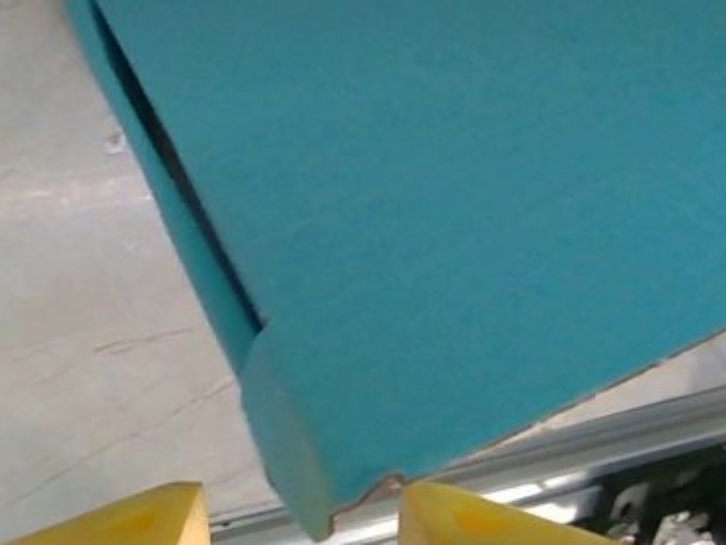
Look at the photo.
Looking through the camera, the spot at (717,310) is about 3.5 inches away.
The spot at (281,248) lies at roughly 4.1 inches from the camera.
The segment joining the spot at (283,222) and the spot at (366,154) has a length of 0.7 inches.
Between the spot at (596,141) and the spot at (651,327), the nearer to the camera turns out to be the spot at (651,327).
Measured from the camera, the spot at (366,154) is 4.6 inches away.
